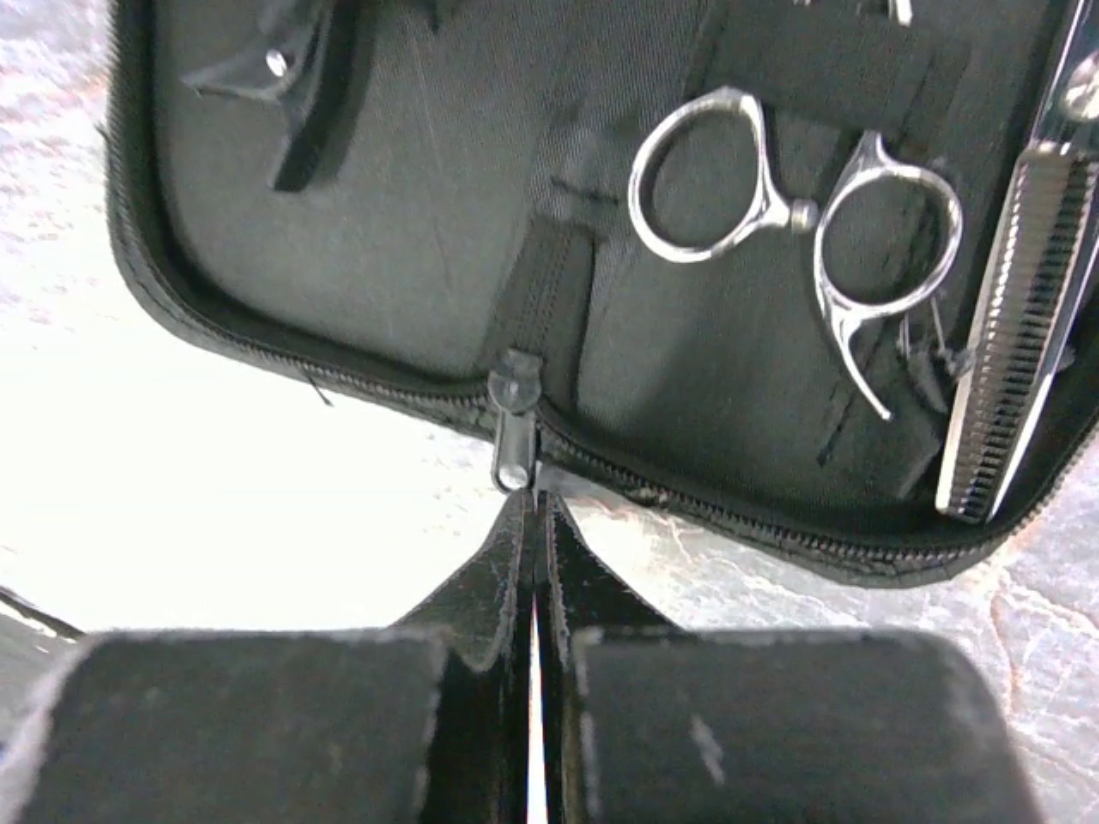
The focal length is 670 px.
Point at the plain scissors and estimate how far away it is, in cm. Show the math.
Location: (871, 163)
Opposite edges: (665, 118), (919, 303)
Size in the image = √((919 - 665)² + (303 - 118)²) = 314 px
Real size ≈ 5.8 cm
Depth = focal length · real size / size in the image = 670 · 5.8 / 314 = 12.4 cm
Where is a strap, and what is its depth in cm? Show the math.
Location: (842, 67)
Opposite edges: (720, 33), (953, 94)
Size in the image = √((953 - 720)² + (94 - 33)²) = 241 px
Real size ≈ 4.2 cm
Depth = focal length · real size / size in the image = 670 · 4.2 / 241 = 11.7 cm
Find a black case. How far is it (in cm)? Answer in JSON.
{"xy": [455, 249], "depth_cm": 13.9}
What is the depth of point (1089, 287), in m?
0.12
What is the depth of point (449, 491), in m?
0.16
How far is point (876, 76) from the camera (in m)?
0.12
